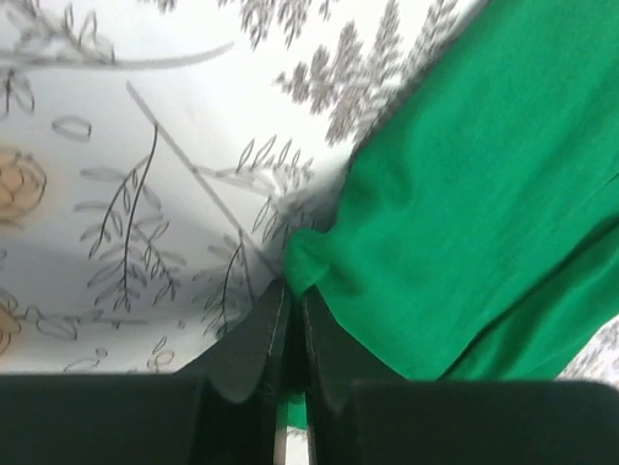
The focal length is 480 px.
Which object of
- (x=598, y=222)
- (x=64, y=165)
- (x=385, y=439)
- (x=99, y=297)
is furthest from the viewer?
(x=598, y=222)

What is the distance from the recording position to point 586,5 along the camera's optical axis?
13.3 centimetres

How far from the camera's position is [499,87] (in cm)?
13.5

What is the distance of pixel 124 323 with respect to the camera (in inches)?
5.04

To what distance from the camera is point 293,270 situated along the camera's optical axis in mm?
135

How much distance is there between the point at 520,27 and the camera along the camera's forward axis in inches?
4.97

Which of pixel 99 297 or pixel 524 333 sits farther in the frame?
pixel 524 333

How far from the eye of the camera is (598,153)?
17.6 cm

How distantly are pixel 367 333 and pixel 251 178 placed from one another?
0.074 m

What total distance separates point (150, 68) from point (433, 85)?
0.072m

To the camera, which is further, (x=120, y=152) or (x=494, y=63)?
(x=494, y=63)

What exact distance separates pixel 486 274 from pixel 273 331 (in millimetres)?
116

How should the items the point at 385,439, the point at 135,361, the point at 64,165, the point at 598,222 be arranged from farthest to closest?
the point at 598,222 → the point at 135,361 → the point at 64,165 → the point at 385,439

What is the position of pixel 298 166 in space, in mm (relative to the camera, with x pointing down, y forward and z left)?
(-17, 125, 3)

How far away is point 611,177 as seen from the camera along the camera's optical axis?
19.0cm

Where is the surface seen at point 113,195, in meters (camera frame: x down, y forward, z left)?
(-0.008, 0.104, 0.043)

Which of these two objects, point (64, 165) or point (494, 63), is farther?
point (494, 63)

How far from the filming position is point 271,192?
0.125 meters

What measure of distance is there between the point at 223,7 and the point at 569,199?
0.150 metres

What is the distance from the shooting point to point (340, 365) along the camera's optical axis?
0.082m

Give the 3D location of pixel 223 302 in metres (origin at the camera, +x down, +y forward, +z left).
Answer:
(0.021, 0.142, 0.025)

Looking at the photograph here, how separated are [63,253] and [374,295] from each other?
0.302 feet
